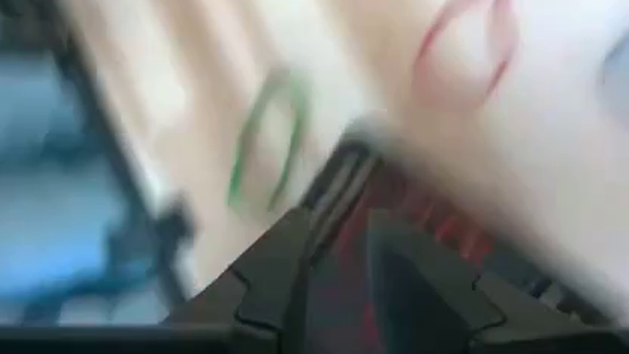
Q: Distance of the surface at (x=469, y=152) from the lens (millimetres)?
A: 223 mm
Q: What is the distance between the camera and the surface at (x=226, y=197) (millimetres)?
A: 266 mm
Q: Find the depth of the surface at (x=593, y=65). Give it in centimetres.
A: 20.3 cm
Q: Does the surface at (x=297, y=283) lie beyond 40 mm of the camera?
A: yes
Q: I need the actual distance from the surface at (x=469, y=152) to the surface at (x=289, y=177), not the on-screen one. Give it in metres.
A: 0.088 m
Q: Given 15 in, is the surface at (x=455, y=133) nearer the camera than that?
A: yes
